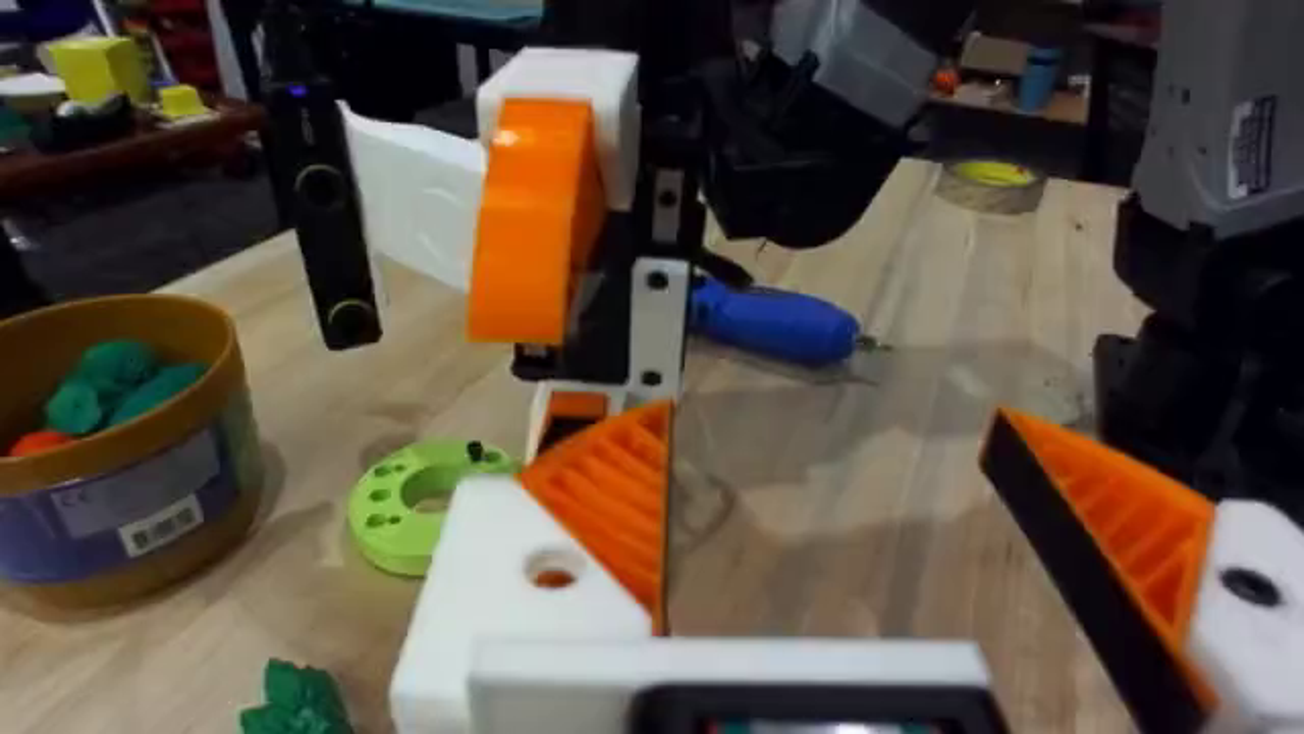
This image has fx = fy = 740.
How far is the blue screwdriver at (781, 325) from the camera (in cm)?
51.9
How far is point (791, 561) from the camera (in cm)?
37.4
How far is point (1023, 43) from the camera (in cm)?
191.1
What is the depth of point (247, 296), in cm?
60.1
